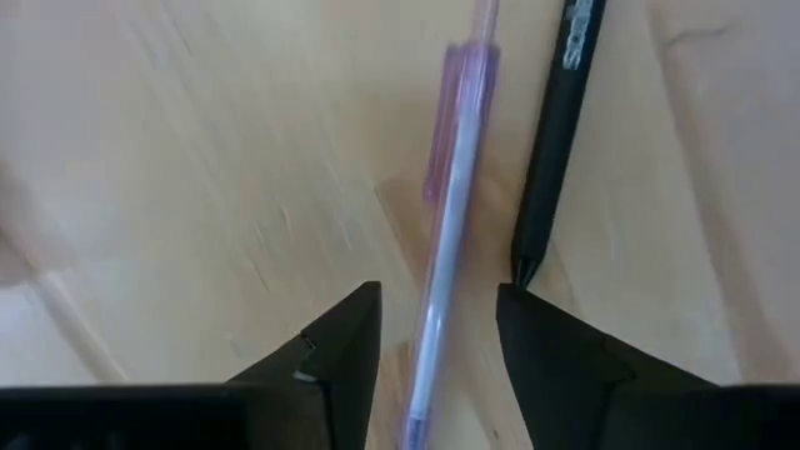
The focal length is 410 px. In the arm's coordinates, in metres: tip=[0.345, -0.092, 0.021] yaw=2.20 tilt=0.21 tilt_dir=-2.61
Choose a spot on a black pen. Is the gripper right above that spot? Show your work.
Black pen: at (558, 138)
Going straight down, the gripper lands at: (434, 281)
Error right in the picture: about 0.035 m
Error up in the picture: about 0.044 m
Picture right, in the arm's axes = (cos(yaw), sin(yaw)) = (cos(2.20), sin(2.20)) = (-0.589, 0.808)
Picture up, in the arm's axes = (-sin(yaw), cos(yaw)) = (-0.808, -0.589)
Move = error right * picture right + error up * picture up = 0.035 * (-0.589, 0.808) + 0.044 * (-0.808, -0.589) = (-0.056, 0.002) m
Goal = tip + move = (0.345, -0.092) + (-0.056, 0.002) = (0.289, -0.090) m
Length of the move = sqrt((-0.056)^2 + 0.002^2) = 0.056 m
Lined up (within 0.02 m)? 0.056 >= 0.02, so no
